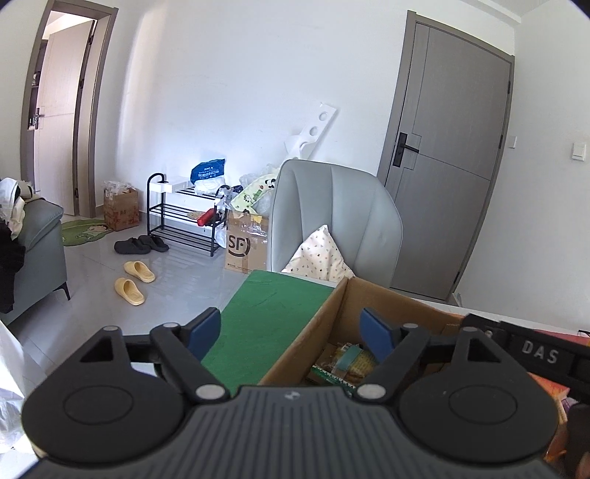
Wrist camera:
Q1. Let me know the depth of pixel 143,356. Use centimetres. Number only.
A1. 8.4

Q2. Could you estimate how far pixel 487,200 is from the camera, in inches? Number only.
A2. 60.6

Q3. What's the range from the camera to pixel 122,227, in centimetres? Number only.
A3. 198.2

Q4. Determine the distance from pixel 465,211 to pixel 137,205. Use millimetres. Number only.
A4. 2579

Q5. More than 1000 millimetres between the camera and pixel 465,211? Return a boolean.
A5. true

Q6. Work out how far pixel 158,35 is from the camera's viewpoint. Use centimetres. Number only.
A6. 154.7

